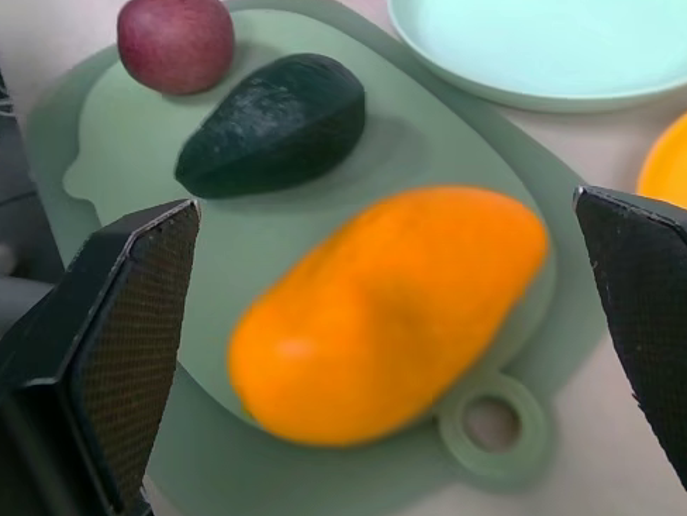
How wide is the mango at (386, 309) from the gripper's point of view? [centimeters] 5.7
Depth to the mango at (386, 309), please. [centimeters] 15.6
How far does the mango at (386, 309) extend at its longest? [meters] 0.108
